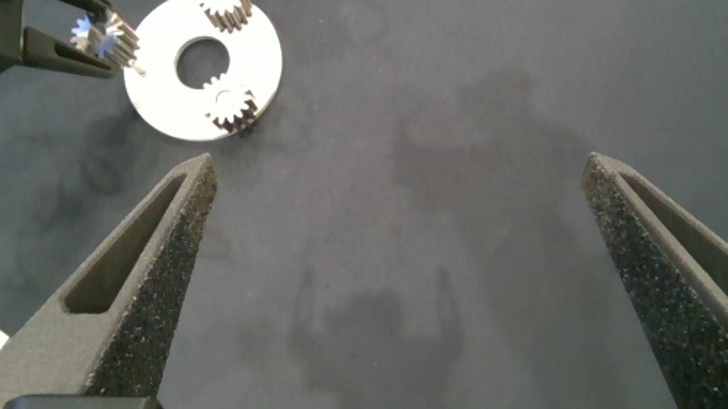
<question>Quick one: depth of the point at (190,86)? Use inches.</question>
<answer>16.0 inches</answer>
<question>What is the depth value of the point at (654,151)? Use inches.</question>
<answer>15.4 inches</answer>
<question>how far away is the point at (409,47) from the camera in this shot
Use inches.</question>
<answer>16.1 inches</answer>
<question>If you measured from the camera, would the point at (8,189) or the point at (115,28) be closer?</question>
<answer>the point at (115,28)</answer>
